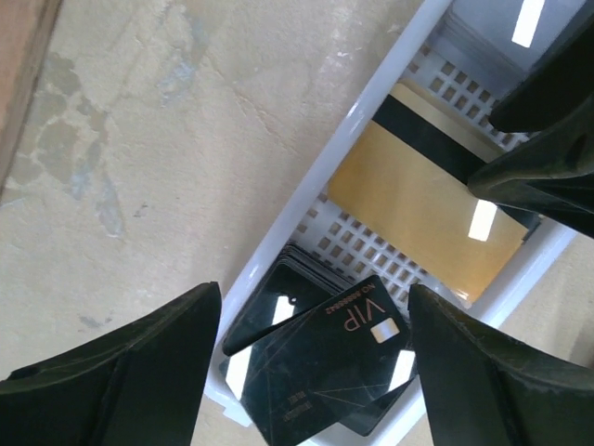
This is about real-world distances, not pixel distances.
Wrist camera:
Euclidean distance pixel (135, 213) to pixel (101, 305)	56 mm
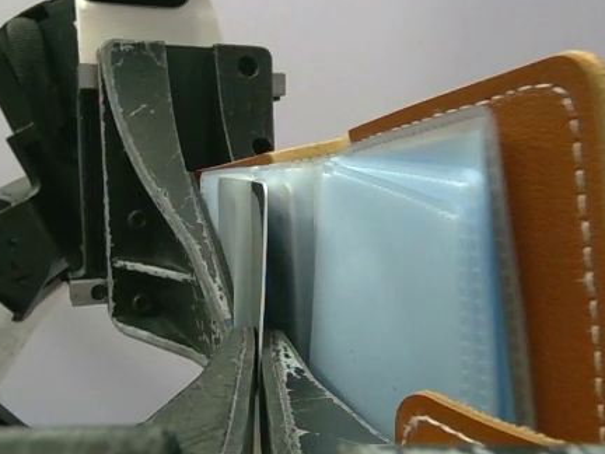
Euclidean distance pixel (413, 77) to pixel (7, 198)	464 mm
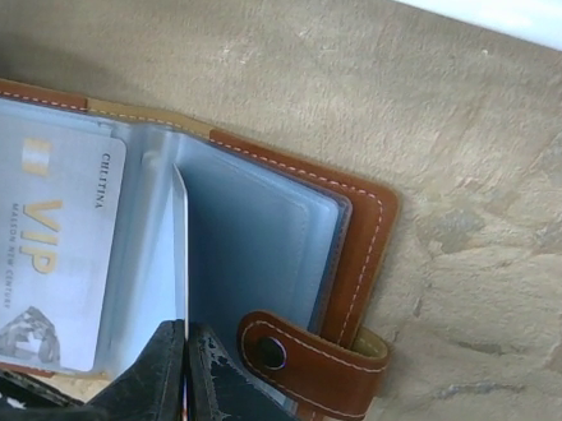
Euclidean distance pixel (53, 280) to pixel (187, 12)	95 mm
